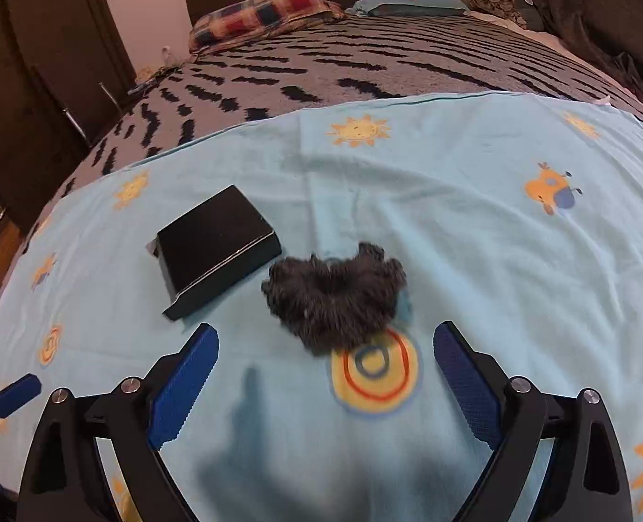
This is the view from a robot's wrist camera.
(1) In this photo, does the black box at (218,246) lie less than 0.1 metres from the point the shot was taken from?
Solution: no
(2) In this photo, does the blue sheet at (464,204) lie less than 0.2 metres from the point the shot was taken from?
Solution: yes
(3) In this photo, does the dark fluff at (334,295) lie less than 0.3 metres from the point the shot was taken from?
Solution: yes
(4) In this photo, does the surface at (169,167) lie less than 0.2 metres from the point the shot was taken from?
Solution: no
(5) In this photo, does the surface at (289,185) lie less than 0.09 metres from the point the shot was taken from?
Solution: no
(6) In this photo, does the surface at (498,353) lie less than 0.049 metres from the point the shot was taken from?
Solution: no
